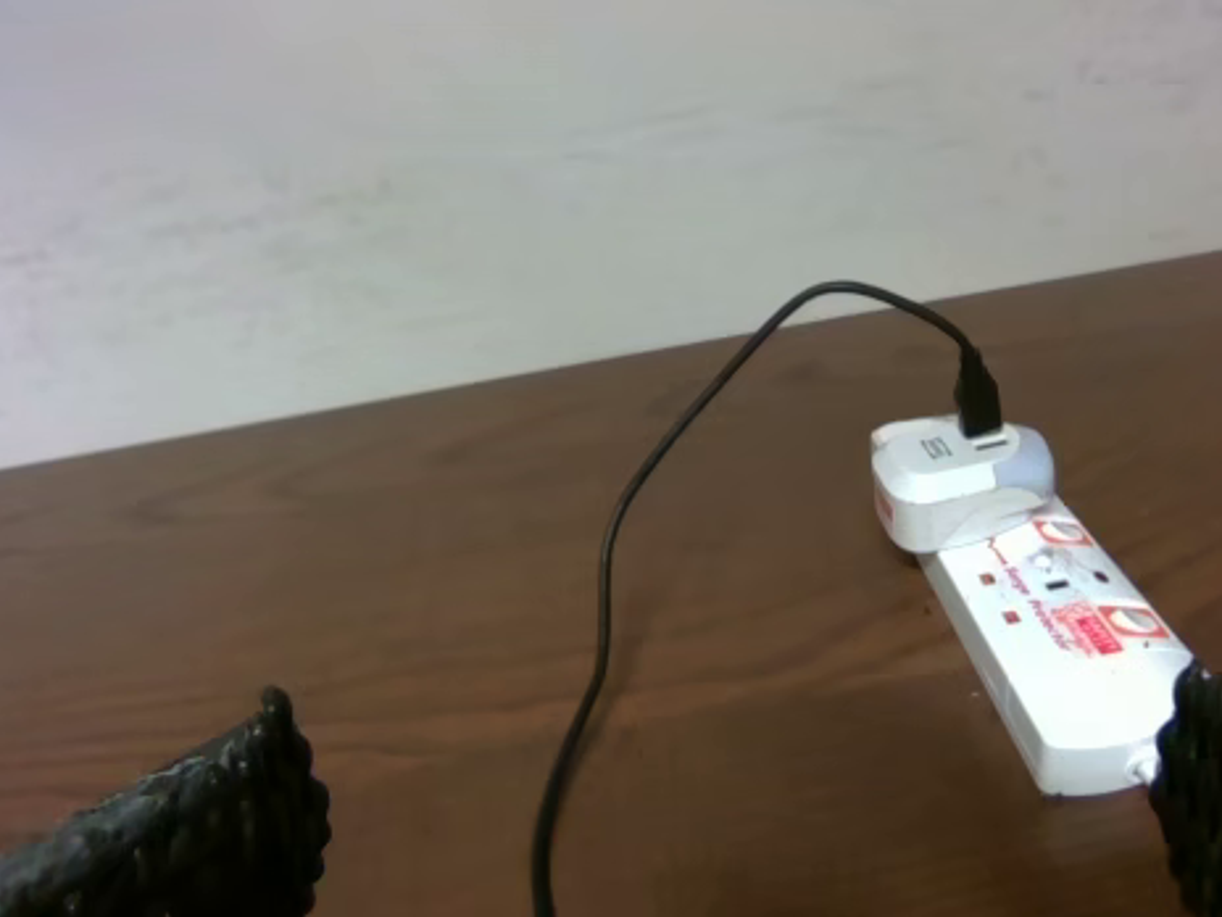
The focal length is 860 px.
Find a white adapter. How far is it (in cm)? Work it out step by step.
Position in the image: (957, 486)
Edge pixels: (874, 491), (1052, 471)
Size in the image = sqrt((1052 - 874)**2 + (491 - 471)**2) = 179 px
Actual size ~ 7.1 cm
Distance = focal length * actual size / size in the image = 860 * 7.1 / 179 = 34.1 cm
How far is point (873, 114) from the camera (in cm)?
55.4
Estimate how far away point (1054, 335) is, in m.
0.544
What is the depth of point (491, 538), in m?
0.446
